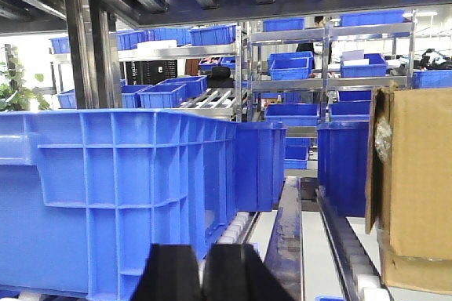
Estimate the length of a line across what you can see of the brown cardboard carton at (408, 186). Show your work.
True size: about 19.9 cm
Endpoints: (408, 89), (408, 288)
Size in pixels = 288 - 89 = 199 px
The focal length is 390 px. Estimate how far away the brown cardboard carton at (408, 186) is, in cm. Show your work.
Distance from the camera = focal length * true size / size in pixels = 390 * 19.9 / 199 = 39.0 cm
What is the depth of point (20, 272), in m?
0.368
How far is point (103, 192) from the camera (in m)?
0.337
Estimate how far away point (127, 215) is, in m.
0.337
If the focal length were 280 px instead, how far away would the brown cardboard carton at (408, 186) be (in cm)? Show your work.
Distance from the camera = focal length * true size / size in pixels = 280 * 19.9 / 199 = 28.0 cm
